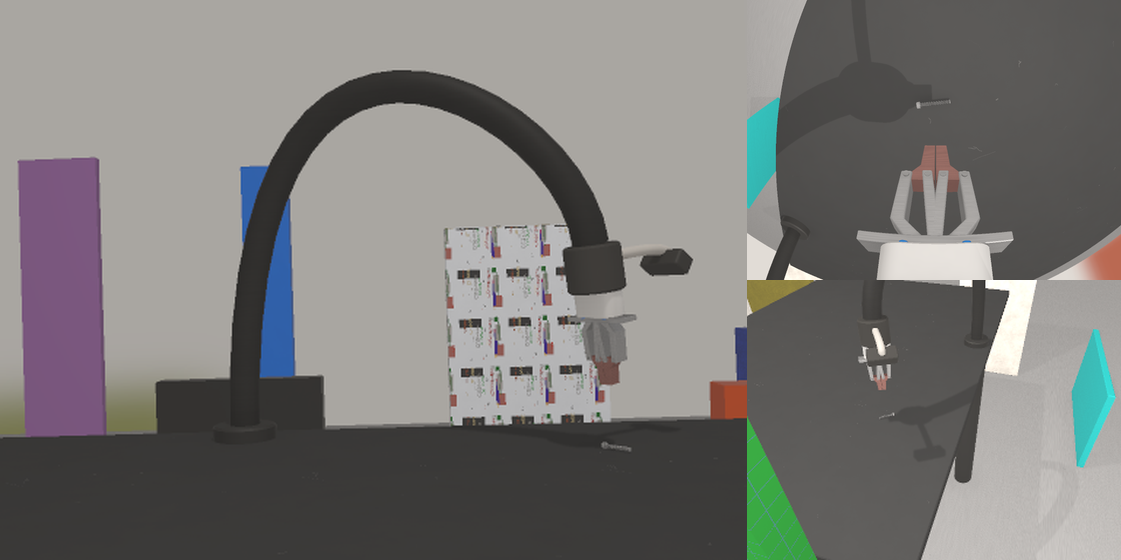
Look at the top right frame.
pixel (1079, 202) distance from viewpoint - 34.7 cm
closest between the bolt near (932, 103) and pixel (752, 20) - The bolt near (932, 103)
camera range to pixel (1102, 196) - 34.5 cm
